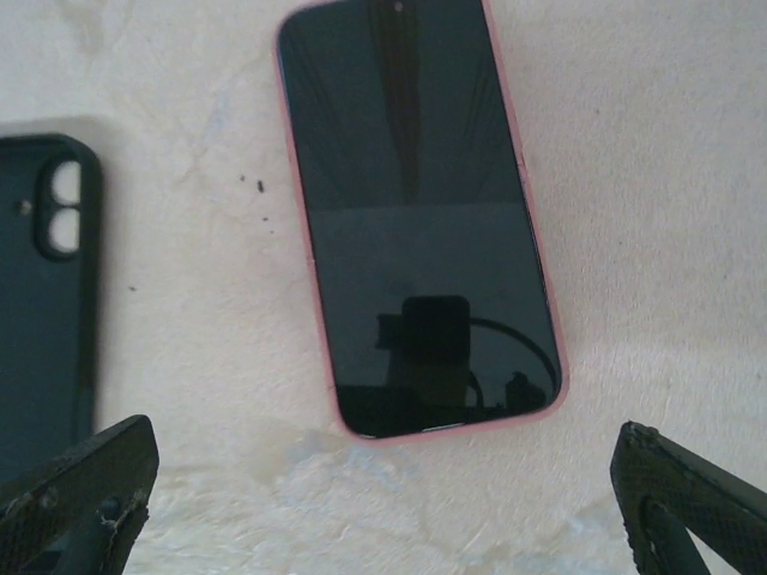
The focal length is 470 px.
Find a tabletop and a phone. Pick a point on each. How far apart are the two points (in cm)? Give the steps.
Tabletop: pixel (671, 180), depth ~ 15.6 cm
Phone: pixel (420, 216), depth ~ 15.1 cm
Offset across the image ~ 8.5 cm
Depth offset = 15.6 - 15.1 = 0.5 cm
Straight-line distance = sqrt(offset across the image**2 + depth offset**2) = sqrt(8.5**2 + 0.5**2) = 8.5 cm
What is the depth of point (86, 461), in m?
0.075
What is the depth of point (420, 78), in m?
0.156
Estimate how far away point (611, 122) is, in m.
0.160
